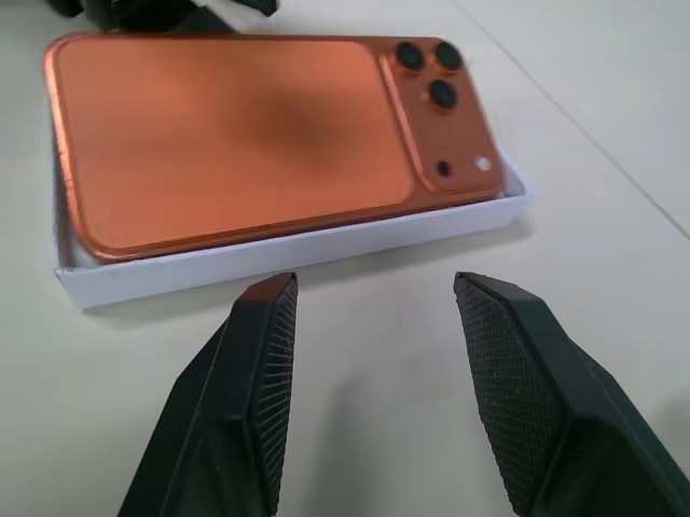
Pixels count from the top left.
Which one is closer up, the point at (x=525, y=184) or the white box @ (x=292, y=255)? The white box @ (x=292, y=255)
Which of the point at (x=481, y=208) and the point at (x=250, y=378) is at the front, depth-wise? The point at (x=250, y=378)
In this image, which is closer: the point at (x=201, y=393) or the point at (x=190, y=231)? The point at (x=201, y=393)
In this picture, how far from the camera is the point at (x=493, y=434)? ~0.079 m
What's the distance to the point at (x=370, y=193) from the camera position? ~0.159 m
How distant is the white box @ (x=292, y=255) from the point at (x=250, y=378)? ~0.087 m
